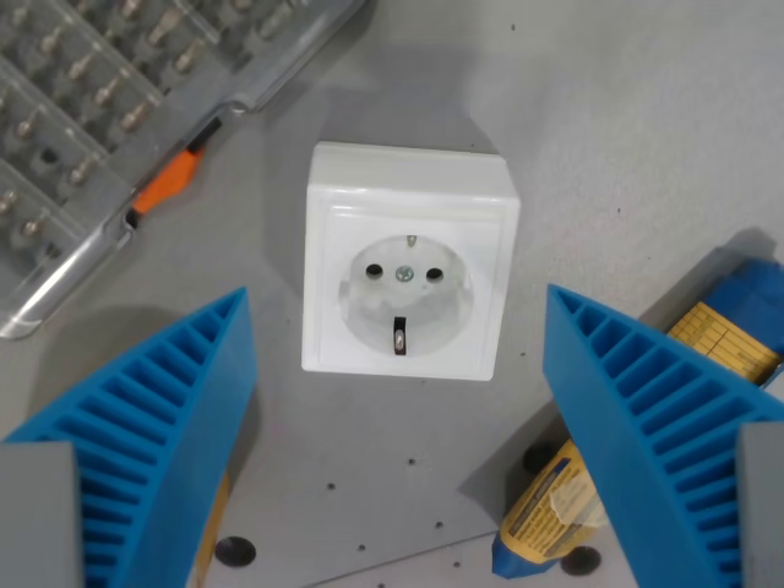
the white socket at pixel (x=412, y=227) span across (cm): 6
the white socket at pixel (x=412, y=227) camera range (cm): 21
